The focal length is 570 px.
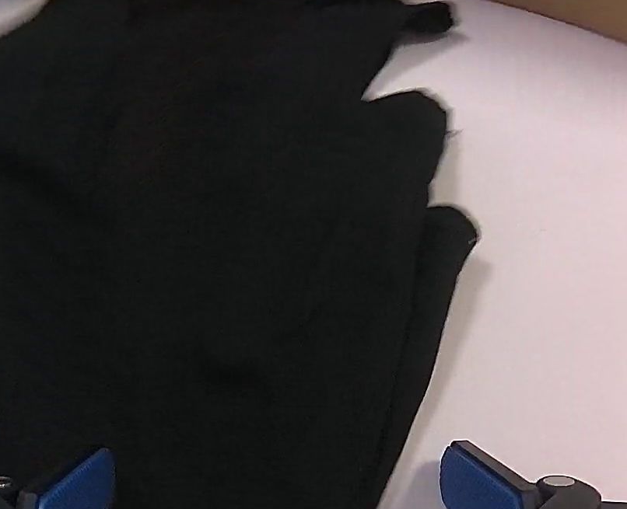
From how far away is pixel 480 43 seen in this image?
0.34 metres

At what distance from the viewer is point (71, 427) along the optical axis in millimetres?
166

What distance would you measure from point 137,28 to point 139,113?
0.375ft

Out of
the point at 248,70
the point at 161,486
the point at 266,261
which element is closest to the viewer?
the point at 161,486

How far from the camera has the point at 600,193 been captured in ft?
0.81

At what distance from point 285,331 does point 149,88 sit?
17.7 cm

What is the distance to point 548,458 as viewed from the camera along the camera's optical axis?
0.537 ft

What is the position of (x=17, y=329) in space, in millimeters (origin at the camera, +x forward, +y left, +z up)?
(193, 110, -26)

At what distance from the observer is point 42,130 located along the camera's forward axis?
274mm

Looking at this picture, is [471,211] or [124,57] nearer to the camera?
[471,211]

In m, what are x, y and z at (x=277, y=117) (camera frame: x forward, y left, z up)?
(0.268, 0.016, 0.065)

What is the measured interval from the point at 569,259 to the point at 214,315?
14.3 centimetres

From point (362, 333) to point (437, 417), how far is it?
0.04m

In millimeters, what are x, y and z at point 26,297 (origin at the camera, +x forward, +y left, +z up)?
(203, 110, -15)

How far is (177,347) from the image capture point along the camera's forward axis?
184 mm

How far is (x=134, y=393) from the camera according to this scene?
0.17 m

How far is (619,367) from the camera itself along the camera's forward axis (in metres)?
0.18

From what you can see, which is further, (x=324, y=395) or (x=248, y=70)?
(x=248, y=70)

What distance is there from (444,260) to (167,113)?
0.511 feet

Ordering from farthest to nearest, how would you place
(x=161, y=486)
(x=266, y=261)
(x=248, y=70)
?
(x=248, y=70)
(x=266, y=261)
(x=161, y=486)

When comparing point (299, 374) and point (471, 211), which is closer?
point (299, 374)

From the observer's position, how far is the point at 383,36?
0.33 metres

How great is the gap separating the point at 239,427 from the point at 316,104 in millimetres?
169
